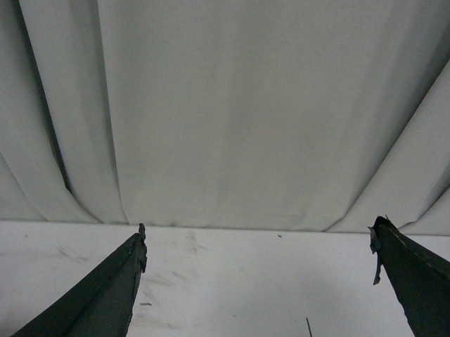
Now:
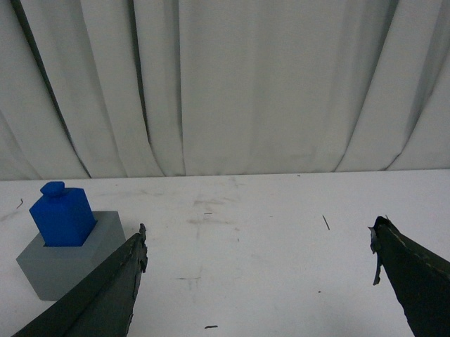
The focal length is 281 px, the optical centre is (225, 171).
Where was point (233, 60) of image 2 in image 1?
[194, 87]
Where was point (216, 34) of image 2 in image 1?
[167, 46]
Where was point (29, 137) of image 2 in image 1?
out of view
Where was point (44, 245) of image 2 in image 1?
out of view
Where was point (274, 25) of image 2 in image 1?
[265, 41]
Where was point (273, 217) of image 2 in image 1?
[236, 316]
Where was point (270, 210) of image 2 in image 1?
[234, 301]
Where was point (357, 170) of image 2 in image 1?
[355, 233]
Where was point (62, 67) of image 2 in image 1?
out of view
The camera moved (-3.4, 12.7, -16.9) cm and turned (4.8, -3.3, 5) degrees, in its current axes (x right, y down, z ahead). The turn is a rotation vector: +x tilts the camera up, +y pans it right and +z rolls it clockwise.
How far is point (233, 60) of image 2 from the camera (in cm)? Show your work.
Match in image 1: (194, 87)
Lens distortion: small
With the camera's turn undone = (194, 87) rotated by (-4.8, 3.3, -5) degrees = (205, 115)
Disparity in y = 115 − 60 = 55 px
Pixels from centre = 115 − 171 = -56 px
Depth = (focal length × move down − pixels from centre × move ahead) ÷ disparity = (281 × 12.7 − (-56) × (-16.9)) ÷ 55 = (3568.7 − 946.4) ÷ 55 = 2622.3 ÷ 55 = 47.7 cm
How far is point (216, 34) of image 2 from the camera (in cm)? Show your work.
Match in image 1: (167, 46)
Lens distortion: small
With the camera's turn undone = (167, 46) rotated by (-4.8, 3.3, -5) degrees = (176, 79)
Disparity in y = 79 − 34 = 45 px
Pixels from centre = 79 − 171 = -92 px
Depth = (focal length × move down − pixels from centre × move ahead) ÷ disparity = (281 × 12.7 − (-92) × (-16.9)) ÷ 45 = (3568.7 − 1554.8) ÷ 45 = 2013.9 ÷ 45 = 44.8 cm
